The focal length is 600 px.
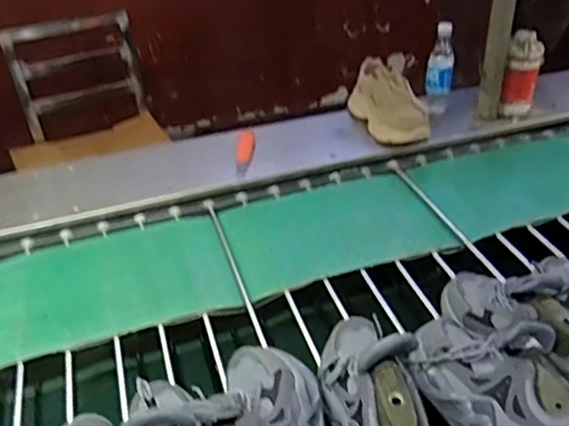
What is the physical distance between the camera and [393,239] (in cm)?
112.1

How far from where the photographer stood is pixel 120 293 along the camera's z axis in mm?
1013

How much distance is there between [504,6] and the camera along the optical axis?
1.30 m

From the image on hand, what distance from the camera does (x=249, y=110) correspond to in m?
2.83

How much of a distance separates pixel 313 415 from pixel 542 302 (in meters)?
0.33

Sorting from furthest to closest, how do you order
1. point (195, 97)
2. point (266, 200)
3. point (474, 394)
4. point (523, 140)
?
point (195, 97)
point (523, 140)
point (266, 200)
point (474, 394)

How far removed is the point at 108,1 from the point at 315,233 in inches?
72.39

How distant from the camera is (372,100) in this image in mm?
1419

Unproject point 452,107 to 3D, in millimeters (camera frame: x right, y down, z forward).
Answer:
(415, -258, 1455)

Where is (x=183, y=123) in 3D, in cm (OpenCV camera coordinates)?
(-45.6, -40.5, 275.7)

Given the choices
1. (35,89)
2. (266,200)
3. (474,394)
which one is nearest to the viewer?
(474,394)

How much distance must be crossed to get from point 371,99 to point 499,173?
1.140 feet

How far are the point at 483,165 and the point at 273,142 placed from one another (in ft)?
1.78

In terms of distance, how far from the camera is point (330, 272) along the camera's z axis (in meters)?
1.02

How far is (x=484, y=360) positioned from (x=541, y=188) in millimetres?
721

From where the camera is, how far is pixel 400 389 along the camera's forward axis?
64.5 centimetres

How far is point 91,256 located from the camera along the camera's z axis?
1084 mm

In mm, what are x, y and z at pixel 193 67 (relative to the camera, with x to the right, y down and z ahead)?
(-396, -634, 2675)

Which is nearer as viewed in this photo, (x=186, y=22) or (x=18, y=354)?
(x=18, y=354)

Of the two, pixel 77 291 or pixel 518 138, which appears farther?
pixel 518 138

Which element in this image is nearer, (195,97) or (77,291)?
(77,291)

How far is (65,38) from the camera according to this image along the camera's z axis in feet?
7.98

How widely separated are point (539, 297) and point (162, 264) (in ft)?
2.07
